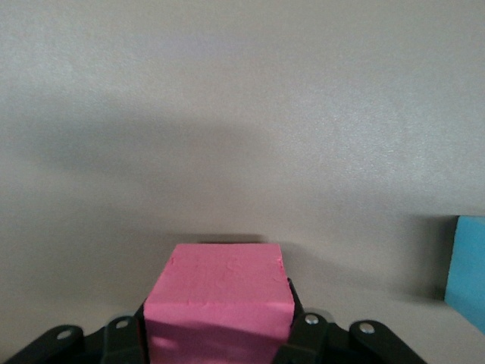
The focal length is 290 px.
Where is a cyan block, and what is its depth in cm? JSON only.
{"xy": [465, 287], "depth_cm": 17.4}
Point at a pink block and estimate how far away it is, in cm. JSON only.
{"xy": [220, 305], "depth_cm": 11.1}
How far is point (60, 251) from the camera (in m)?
0.19
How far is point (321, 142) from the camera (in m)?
0.18
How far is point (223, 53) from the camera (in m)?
0.17
